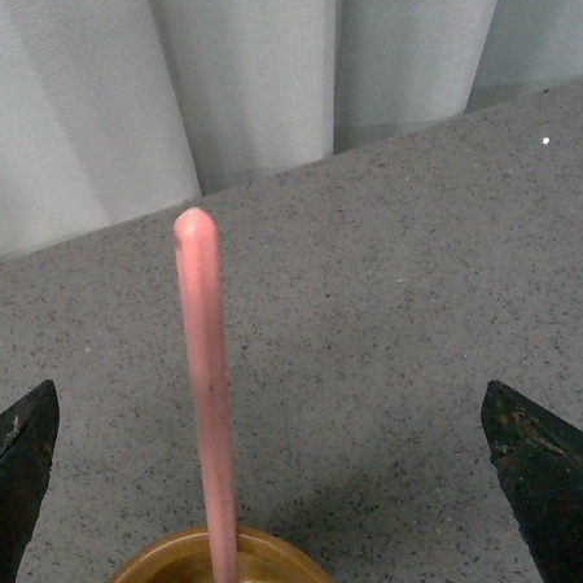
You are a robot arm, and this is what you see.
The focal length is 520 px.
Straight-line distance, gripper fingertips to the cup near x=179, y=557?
0.076 metres
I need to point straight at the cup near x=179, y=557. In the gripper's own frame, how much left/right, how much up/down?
left by 0.019 metres; down by 0.073 metres
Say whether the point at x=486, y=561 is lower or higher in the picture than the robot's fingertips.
lower
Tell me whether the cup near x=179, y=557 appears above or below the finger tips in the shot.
below
